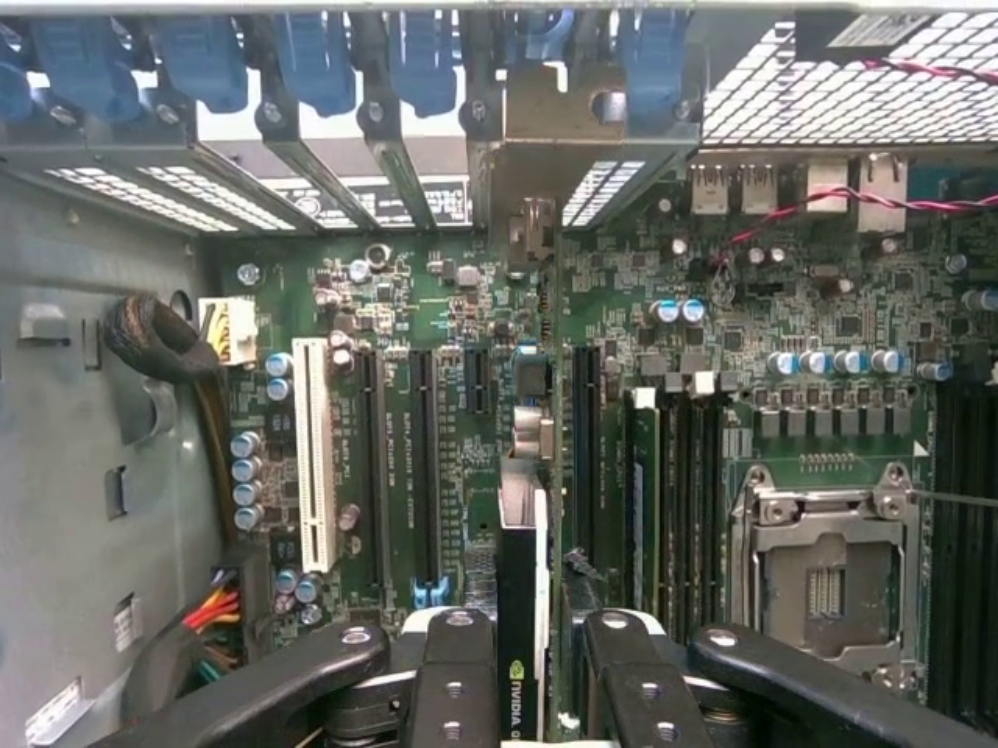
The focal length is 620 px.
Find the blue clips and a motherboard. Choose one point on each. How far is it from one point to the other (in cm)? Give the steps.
Blue clips: at (421, 61), depth ≈ 10.8 cm
Motherboard: at (468, 310), depth ≈ 23.2 cm
Offset in the image plane ≈ 3.0 cm
Depth offset = 23.2 − 10.8 = 12.4 cm
Distance = √(offset in the image plane² + depth offset²) = √(3.0² + 12.4²) = 12.8 cm
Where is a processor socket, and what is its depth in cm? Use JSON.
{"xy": [819, 575], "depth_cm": 24.0}
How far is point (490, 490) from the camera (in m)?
0.24
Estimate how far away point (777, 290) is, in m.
0.22
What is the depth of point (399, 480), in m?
0.23
